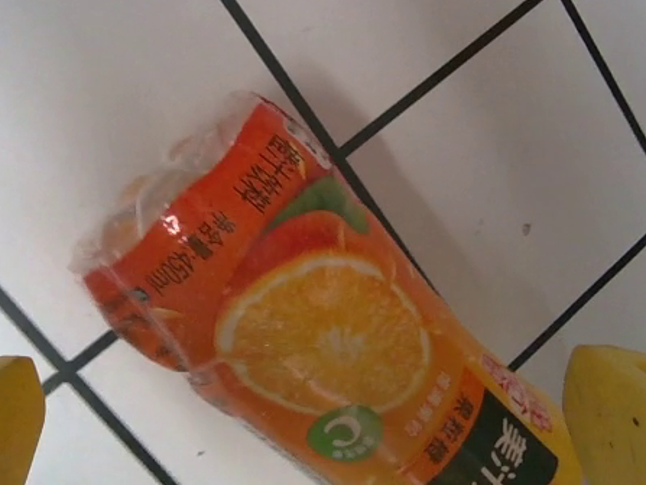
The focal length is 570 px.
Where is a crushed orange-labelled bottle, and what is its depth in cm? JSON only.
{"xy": [237, 264], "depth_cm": 10.8}
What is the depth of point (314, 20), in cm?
17.4
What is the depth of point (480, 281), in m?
0.20
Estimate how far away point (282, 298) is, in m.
0.11
